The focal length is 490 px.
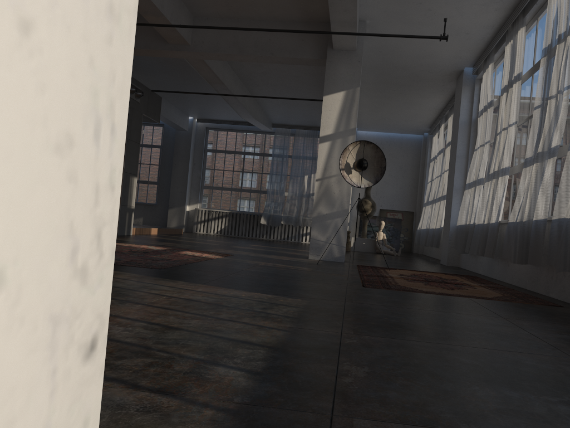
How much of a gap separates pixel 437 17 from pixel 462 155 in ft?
10.1

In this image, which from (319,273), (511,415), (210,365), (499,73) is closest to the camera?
(511,415)

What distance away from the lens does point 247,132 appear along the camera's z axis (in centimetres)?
1728

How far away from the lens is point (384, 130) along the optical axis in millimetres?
16424

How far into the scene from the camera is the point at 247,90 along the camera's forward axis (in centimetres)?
1296

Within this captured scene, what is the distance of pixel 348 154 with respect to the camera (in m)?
7.58

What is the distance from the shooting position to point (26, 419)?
0.98 ft

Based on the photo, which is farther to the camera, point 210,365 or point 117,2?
point 210,365

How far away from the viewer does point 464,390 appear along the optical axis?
167cm

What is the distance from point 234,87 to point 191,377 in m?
10.8

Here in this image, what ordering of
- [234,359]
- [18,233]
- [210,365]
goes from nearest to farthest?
1. [18,233]
2. [210,365]
3. [234,359]

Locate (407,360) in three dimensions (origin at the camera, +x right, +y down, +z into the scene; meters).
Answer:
(0.41, 0.55, 2.00)

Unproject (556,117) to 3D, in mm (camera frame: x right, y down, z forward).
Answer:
(2736, -1171, 5376)

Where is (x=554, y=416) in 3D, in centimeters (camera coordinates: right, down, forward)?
(75, 58, 149)

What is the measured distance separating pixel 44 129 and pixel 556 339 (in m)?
3.04

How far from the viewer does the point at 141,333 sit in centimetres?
206

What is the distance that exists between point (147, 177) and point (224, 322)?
16.2 meters

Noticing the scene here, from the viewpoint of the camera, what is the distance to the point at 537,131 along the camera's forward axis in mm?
6020

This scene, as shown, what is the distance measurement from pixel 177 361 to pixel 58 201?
59.4 inches

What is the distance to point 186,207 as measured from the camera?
1721 cm

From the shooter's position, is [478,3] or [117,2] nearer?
[117,2]

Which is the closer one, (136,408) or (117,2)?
(117,2)

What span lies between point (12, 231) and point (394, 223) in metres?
16.7
